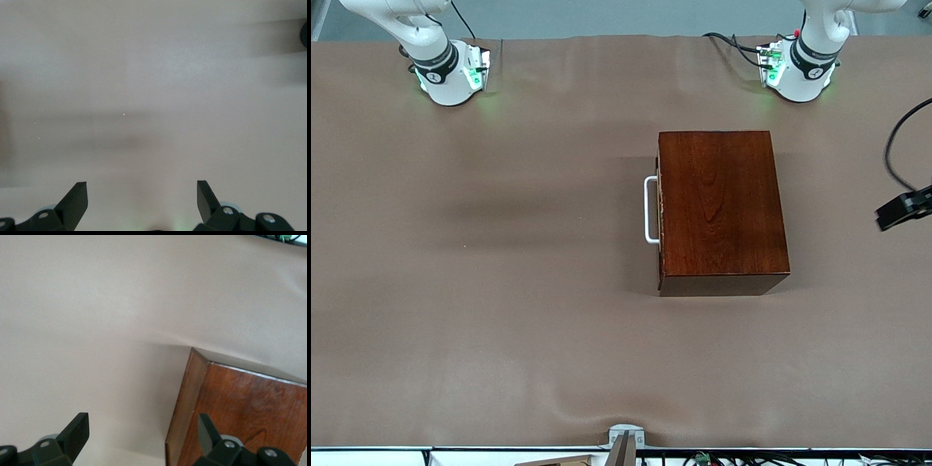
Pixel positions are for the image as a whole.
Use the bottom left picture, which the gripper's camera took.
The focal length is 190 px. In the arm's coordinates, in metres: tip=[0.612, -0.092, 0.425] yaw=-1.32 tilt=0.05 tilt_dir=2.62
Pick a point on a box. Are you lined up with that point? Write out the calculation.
Box: pixel (249, 417)
Going straight down, the gripper lands at: (156, 355)
Error right in the picture ~ 0.202 m
Error up in the picture ~ -0.107 m
Picture right, in the arm's axes = (cos(yaw), sin(yaw)) = (cos(-1.32), sin(-1.32)) = (0.248, -0.969)
Picture up, in the arm's axes = (-sin(yaw), cos(yaw)) = (0.969, 0.248)
Move = error right * picture right + error up * picture up = 0.202 * (0.248, -0.969) + (-0.107) * (0.969, 0.248) = (-0.054, -0.222) m
New position = tip + move = (0.612, -0.092) + (-0.054, -0.222) = (0.558, -0.314) m
Distance to move = sqrt((-0.054)**2 + (-0.222)**2) = 0.228 m
Lined up (within 0.02 m)? 0.228 >= 0.02, so no
